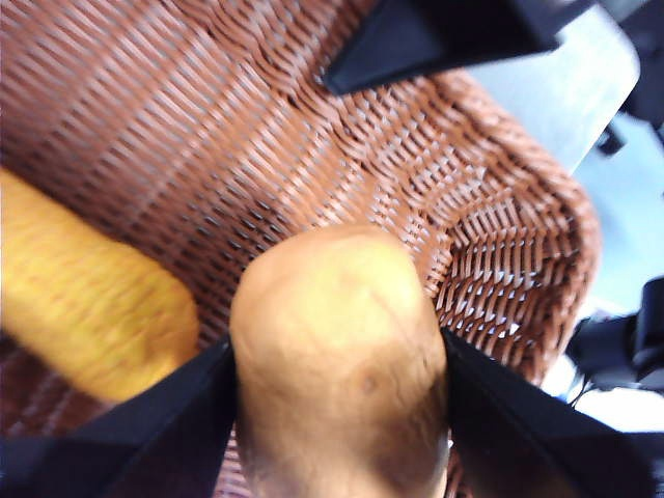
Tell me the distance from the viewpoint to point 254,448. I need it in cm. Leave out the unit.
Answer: 13.3
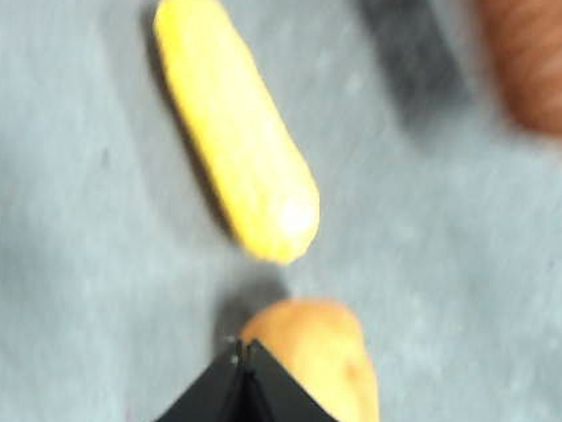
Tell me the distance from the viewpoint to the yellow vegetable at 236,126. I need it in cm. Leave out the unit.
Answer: 26.8
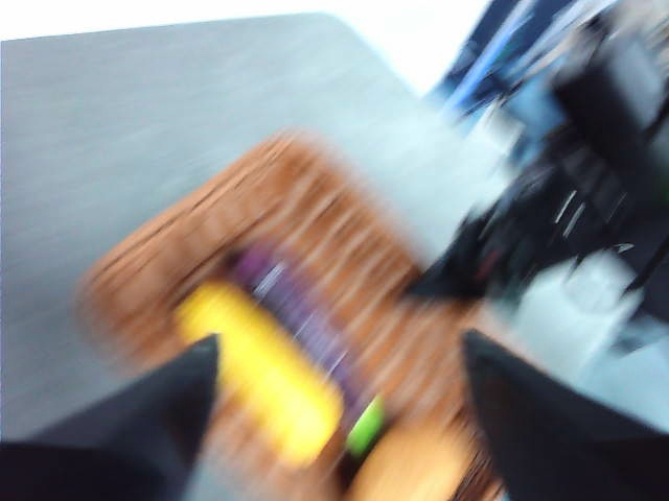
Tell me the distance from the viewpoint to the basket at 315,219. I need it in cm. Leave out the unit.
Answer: 50.2
